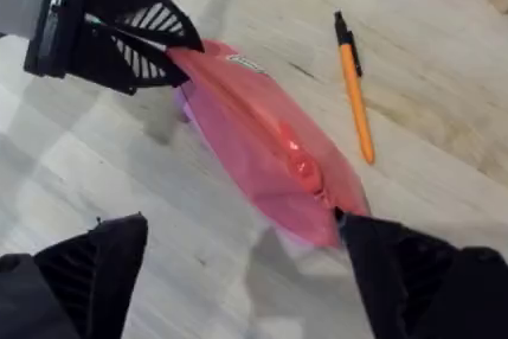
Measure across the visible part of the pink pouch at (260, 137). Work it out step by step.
Actual span ≈ 18.1 cm
Opposite edges: (180, 48), (333, 219)
Span in pixels = √((333 − 180)² + (219 − 48)²) = 229 px
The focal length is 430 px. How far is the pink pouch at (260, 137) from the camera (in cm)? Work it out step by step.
Depth = focal length × actual span ÷ span in pixels = 430 × 18.1 ÷ 229 = 34.0 cm
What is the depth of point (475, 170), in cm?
38.0
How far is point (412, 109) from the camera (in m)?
0.395
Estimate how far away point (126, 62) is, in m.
0.333
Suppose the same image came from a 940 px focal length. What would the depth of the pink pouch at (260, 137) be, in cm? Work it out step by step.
Depth = focal length × actual span ÷ span in pixels = 940 × 18.1 ÷ 229 = 74.3 cm
